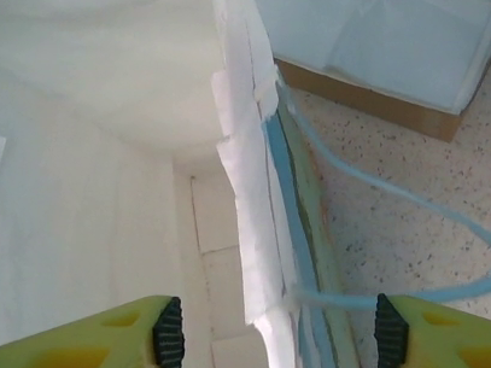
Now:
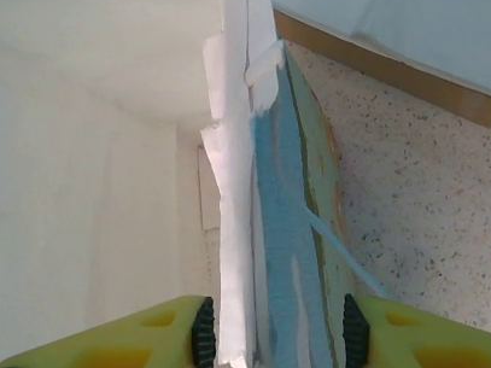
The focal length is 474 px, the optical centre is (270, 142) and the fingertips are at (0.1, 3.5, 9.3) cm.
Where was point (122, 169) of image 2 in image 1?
[129, 196]
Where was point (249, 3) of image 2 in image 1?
[250, 40]
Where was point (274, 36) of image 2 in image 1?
[270, 63]
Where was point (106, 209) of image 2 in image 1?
[118, 231]
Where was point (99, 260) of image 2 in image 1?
[114, 276]
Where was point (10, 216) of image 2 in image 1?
[42, 234]
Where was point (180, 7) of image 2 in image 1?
[183, 50]
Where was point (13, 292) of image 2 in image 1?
[48, 299]
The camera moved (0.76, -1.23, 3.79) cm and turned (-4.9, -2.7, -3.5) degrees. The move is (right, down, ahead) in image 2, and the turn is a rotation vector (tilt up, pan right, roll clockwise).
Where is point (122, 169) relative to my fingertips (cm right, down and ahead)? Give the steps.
In image 1: (129, 196)
Lens distortion: small
With the camera's turn undone = (129, 196) rotated by (4.9, 2.7, 3.5) degrees = (152, 147)
Parallax in x = 152 − 122 = 30 px
Pixels from centre = 152 − 270 = -118 px
Depth = (focal length × move right − pixels from centre × move ahead) / parallax = (474 × 0.76 − (-118) × 3.79) / 30 = (360.24 − (-447.22)) / 30 = 807.46 / 30 = 26.9 cm
Right of the camera = (x − centre x) × depth / focal length = (122 − 270) × 26.9 / 474 = -8.4 cm
Down from the camera = (y − centre y) × depth / focal length = (169 − 142) × 26.9 / 474 = 1.5 cm
From the fingertips = (right, down, depth) − fingertips = (-8.4, 1.5, 26.9) − (0.1, 3.5, 9.3) = (-8.5, -2.0, 17.6) cm
If I closed now, would that point be between the fingertips? no
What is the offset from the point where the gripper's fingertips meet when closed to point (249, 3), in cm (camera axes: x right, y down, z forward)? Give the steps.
In image 1: (250, 40)
Lens distortion: small
With the camera's turn undone = (250, 40) rotated by (4.9, 2.7, 3.5) degrees = (280, -4)
Parallax in x = 280 − 249 = 31 px
Pixels from centre = 280 − 270 = 10 px
Depth = (focal length × move right − pixels from centre × move ahead) / parallax = (474 × 0.76 − 10 × 3.79) / 31 = (360.24 − 37.9) / 31 = 322.34 / 31 = 10.4 cm
Right of the camera = (x − centre x) × depth / focal length = (249 − 270) × 10.4 / 474 = -0.5 cm
Down from the camera = (y − centre y) × depth / focal length = (3 − 142) × 10.4 / 474 = -3.0 cm
From the fingertips = (right, down, depth) − fingertips = (-0.5, -3.0, 10.4) − (0.1, 3.5, 9.3) = (-0.6, -6.5, 1.1) cm
If I closed now, would that point be between the fingertips? no
